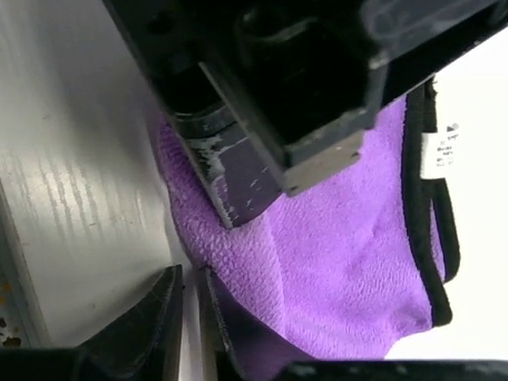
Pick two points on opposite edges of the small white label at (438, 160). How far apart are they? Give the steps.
Real size ≈ 2.0 cm
Endpoints: (438, 178), (440, 131)
Apparent size = √((440 − 438)² + (178 − 131)²) = 47 px
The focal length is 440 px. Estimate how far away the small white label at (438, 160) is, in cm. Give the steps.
Distance from the camera = focal length × real size / apparent size = 440 × 2.0 / 47 = 18.7 cm
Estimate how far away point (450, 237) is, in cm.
20.5
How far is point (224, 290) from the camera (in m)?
0.121
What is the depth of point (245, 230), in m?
0.137
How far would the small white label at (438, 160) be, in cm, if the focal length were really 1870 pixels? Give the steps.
Distance from the camera = focal length × real size / apparent size = 1870 × 2.0 / 47 = 79.6 cm
